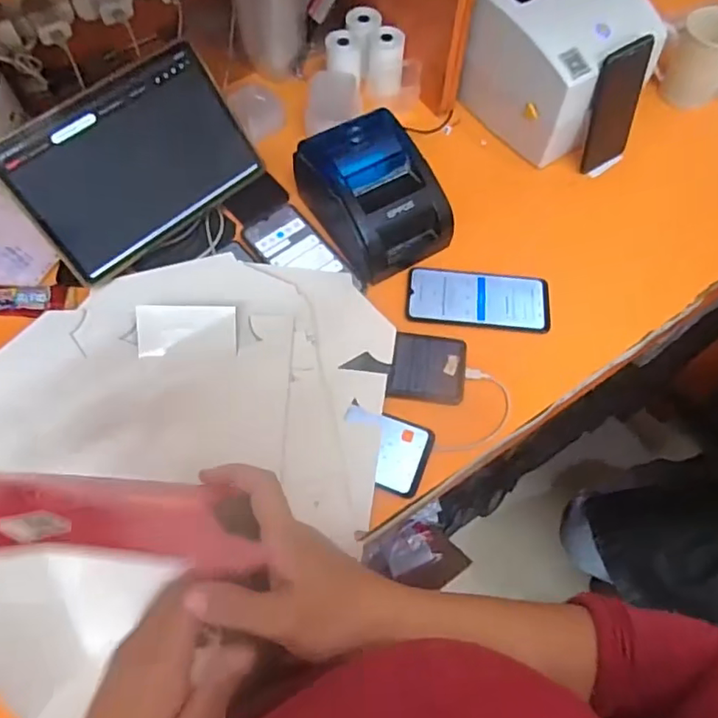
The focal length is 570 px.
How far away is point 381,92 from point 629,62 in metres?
0.330

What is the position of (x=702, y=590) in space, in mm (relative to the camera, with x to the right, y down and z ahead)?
(522, 352, 877)

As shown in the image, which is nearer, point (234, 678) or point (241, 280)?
point (234, 678)

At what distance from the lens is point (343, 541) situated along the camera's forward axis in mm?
552

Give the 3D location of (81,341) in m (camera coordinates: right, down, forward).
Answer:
(-0.308, -0.020, 0.635)

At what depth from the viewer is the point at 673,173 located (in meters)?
0.870

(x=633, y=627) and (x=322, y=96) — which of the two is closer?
(x=633, y=627)

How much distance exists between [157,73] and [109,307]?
0.266 meters

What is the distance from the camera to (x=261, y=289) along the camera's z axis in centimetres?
66.3

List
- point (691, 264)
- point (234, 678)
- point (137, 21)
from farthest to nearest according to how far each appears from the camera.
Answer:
point (691, 264), point (137, 21), point (234, 678)

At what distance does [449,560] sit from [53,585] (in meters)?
0.688

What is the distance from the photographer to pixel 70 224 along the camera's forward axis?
2.092ft

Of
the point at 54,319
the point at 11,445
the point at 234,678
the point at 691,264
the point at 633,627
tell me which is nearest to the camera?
the point at 234,678

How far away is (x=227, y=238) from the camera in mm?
725

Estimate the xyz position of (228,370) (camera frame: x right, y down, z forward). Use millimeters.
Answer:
(-140, 13, 617)

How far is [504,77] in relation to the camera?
736 millimetres

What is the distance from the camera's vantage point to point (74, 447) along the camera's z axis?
574 millimetres

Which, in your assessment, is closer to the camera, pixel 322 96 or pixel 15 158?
pixel 15 158

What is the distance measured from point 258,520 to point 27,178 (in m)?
0.468

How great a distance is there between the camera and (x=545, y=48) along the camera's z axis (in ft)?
2.176

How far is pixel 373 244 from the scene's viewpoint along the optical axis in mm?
648

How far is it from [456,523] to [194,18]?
1.053m

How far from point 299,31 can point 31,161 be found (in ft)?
1.401
